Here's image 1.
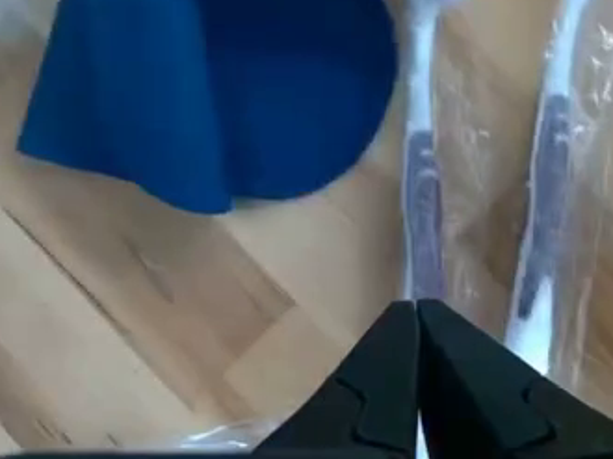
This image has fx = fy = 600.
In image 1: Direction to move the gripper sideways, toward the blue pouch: left.
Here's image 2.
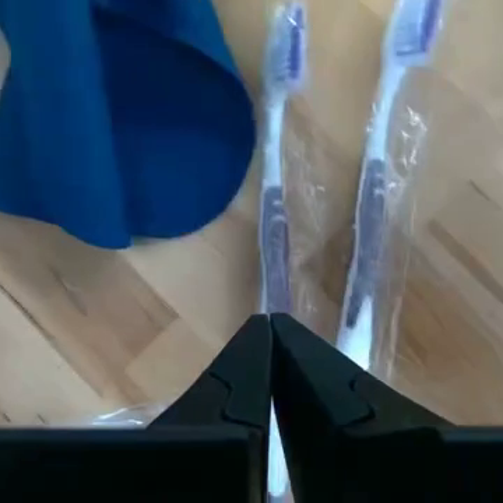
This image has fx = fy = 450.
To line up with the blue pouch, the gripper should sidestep left.
